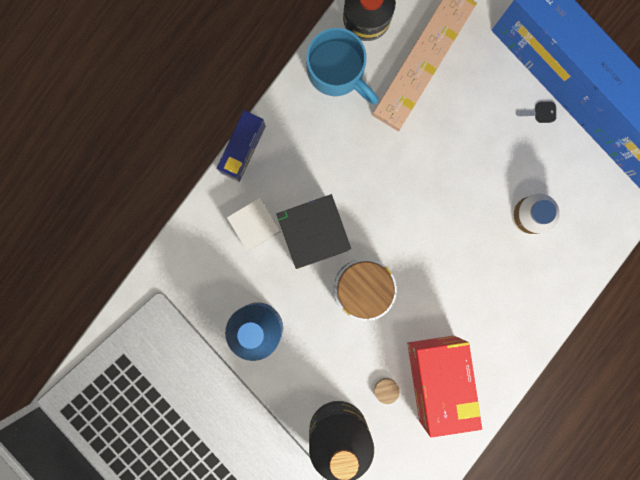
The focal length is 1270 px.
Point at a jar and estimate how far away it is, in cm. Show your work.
Pixel: (364, 289)
Edge pixels: (333, 290), (395, 290)
Apparent span = 395 - 333 = 62 px
Physical span ≈ 7.6 cm
Distance from the camera = focal length · physical span / apparent span = 1270 · 7.6 / 62 = 155.7 cm
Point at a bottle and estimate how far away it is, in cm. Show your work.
Pixel: (254, 331)
Edge pixels: (228, 345), (281, 318)
Apparent span = √((281 - 228)² + (345 - 318)²) = 59 px
Physical span ≈ 7.0 cm
Distance from the camera = focal length · physical span / apparent span = 1270 · 7.0 / 59 = 150.7 cm
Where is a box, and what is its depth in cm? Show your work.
Pixel: (423, 62)
Edge pixels: (411, 51), (437, 67)
Apparent span = √((437 - 411)² + (67 - 51)²) = 31 px
Physical span ≈ 3.9 cm
Distance from the camera = focal length · physical span / apparent span = 1270 · 3.9 / 31 = 159.8 cm
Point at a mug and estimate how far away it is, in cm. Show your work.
Pixel: (338, 64)
Edge pixels: (328, 29), (345, 94)
Apparent span = √((345 - 328)² + (94 - 29)²) = 67 px
Physical span ≈ 8.9 cm
Distance from the camera = focal length · physical span / apparent span = 1270 · 8.9 / 67 = 168.7 cm
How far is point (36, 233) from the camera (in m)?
2.396
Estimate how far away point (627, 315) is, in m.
2.400
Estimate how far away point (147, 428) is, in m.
1.636
